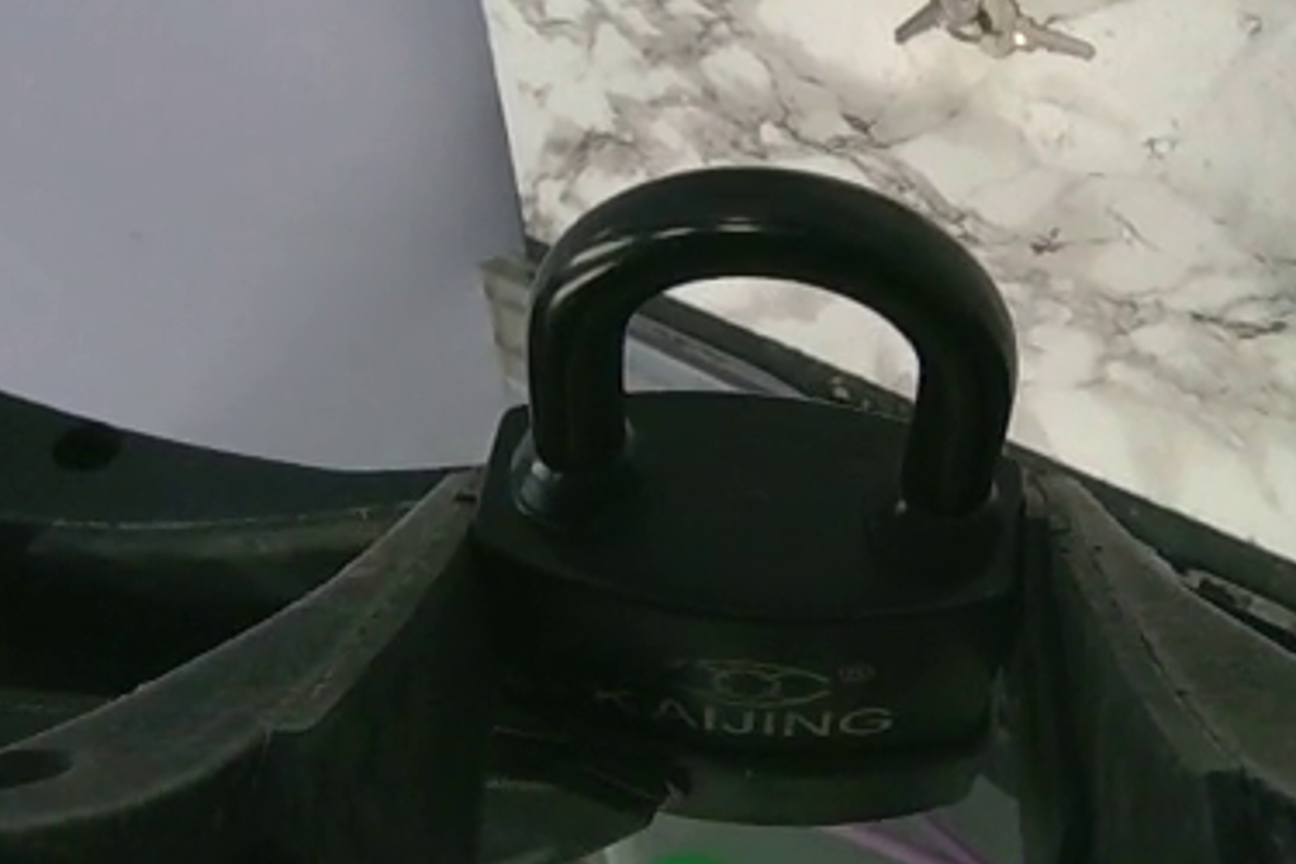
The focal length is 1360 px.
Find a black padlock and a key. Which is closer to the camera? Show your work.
Black padlock: pixel (751, 589), depth ≈ 12.4 cm
Key: pixel (952, 8), depth ≈ 40.8 cm
Comparison: 12.4 < 40.8
Closer: black padlock
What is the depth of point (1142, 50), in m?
0.363
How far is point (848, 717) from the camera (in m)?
0.130
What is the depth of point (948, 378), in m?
0.115
